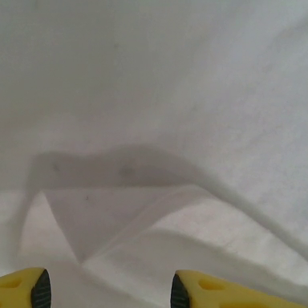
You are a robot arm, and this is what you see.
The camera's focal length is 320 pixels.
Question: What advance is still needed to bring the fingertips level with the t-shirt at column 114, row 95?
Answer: 39 millimetres.

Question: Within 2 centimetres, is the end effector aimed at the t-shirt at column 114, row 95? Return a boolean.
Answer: False

